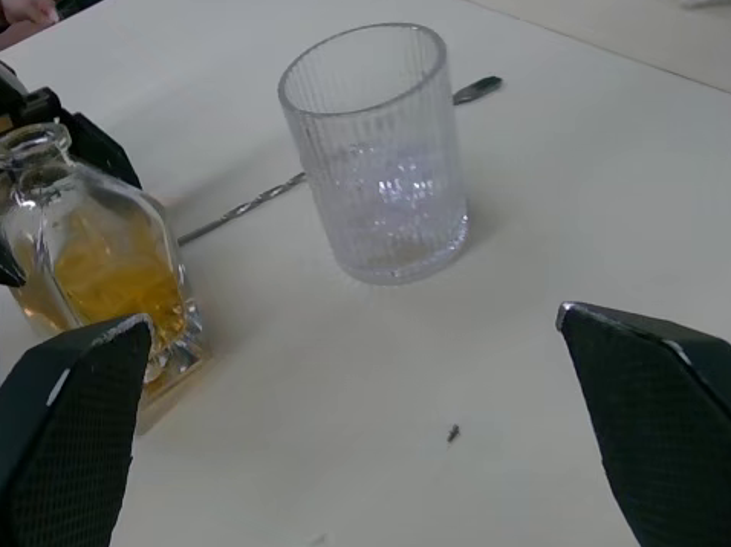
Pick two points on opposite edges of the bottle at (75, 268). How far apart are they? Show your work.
True size ~ 6.5 cm
Edges: (14, 297), (167, 227)
Apparent size = sqrt((167 - 14)**2 + (297 - 227)**2) = 168 px
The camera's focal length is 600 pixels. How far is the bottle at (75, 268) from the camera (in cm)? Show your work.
Depth = focal length * true size / apparent size = 600 * 6.5 / 168 = 23.2 cm
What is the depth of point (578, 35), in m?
0.375
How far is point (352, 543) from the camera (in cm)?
20.6
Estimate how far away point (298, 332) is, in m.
0.279
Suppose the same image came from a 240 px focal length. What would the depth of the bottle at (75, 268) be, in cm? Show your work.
Depth = focal length * true size / apparent size = 240 * 6.5 / 168 = 9.3 cm
